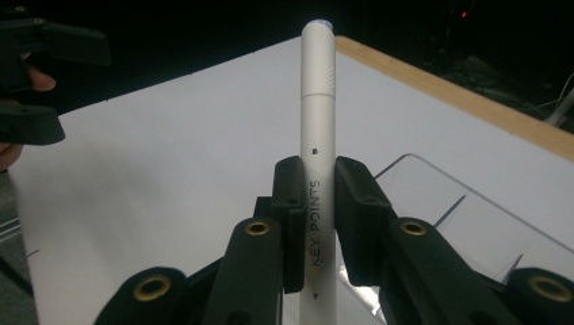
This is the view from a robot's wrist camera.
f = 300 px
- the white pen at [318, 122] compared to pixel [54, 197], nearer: The white pen at [318, 122].
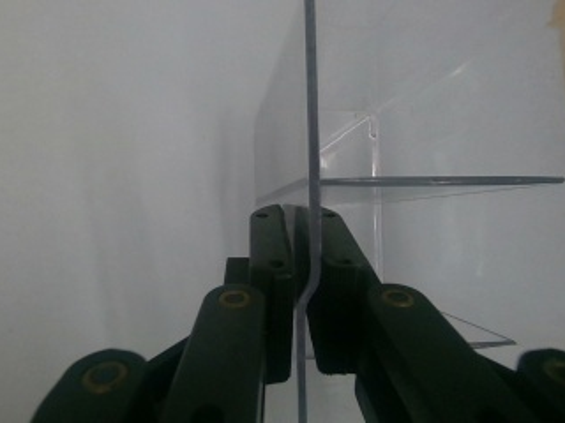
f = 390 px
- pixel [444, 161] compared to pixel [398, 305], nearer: Pixel [398, 305].
